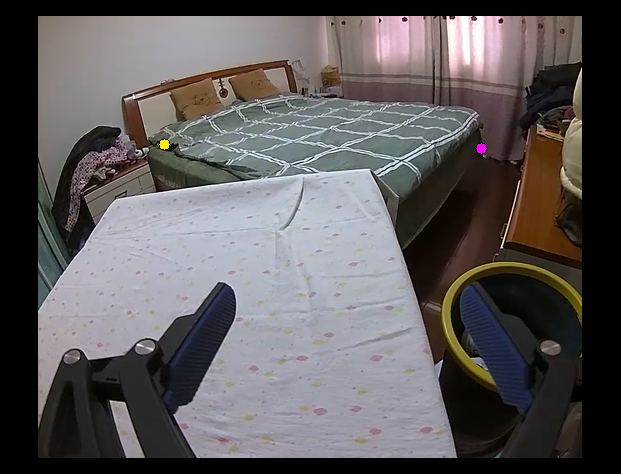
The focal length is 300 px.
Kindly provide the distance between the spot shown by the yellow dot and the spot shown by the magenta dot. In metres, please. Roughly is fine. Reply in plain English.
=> Around 2.5 meters, point to point.
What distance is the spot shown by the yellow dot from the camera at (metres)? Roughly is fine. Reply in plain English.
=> It's 2.0 meters away.
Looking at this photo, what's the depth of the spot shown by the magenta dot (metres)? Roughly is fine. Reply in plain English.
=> The camera is 2.0 meters from the spot shown by the magenta dot.
